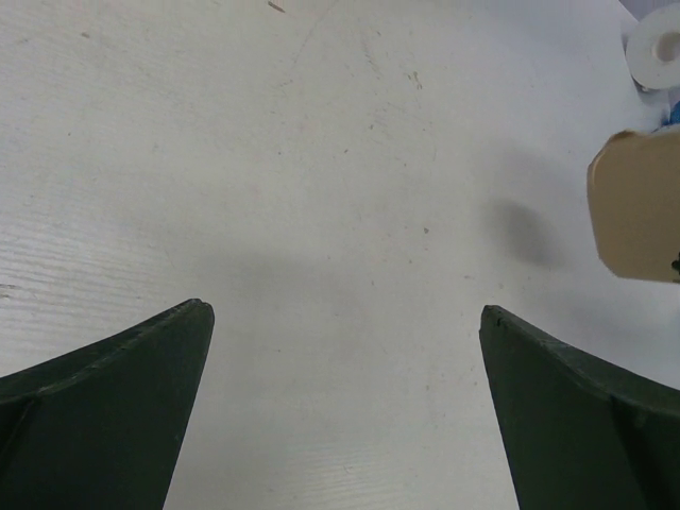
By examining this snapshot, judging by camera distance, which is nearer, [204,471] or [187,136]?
[204,471]

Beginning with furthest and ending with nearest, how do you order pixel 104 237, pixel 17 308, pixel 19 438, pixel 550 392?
pixel 104 237
pixel 17 308
pixel 550 392
pixel 19 438

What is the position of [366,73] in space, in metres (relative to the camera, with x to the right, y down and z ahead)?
(0.020, -0.134, 0.342)

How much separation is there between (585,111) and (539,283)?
267 mm

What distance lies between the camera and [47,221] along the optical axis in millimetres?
209

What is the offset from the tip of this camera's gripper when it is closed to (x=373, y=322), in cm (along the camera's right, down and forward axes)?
(2.1, 2.6, 15.2)

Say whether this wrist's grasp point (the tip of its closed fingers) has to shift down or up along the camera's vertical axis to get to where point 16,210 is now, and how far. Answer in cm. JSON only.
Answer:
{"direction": "up", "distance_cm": 3.8}

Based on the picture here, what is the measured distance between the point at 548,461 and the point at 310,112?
261 millimetres

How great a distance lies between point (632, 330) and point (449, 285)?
1.006 ft

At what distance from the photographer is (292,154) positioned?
0.955ft

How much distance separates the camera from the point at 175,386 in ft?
0.407

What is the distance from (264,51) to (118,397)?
0.254 meters

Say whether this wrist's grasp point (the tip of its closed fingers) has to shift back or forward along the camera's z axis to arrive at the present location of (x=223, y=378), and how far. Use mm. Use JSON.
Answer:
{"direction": "forward", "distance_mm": 89}

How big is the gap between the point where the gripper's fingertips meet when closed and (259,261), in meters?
0.125

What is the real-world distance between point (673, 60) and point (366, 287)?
0.627 meters

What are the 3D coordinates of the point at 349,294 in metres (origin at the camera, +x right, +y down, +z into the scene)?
(0.006, 0.025, 0.294)

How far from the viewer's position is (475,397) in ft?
1.121

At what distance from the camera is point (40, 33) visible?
8.76 inches

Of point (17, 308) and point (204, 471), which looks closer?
point (17, 308)

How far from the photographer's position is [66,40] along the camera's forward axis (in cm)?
22.8

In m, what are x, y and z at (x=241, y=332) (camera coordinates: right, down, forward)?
(-0.053, 0.041, 0.249)

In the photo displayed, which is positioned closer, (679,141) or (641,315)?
(679,141)

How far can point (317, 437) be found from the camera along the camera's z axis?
26.2 cm

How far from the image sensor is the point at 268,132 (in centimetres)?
28.4

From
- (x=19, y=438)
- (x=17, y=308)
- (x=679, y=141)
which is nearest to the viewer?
(x=19, y=438)

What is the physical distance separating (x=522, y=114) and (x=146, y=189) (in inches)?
14.86

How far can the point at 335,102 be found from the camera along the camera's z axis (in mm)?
320
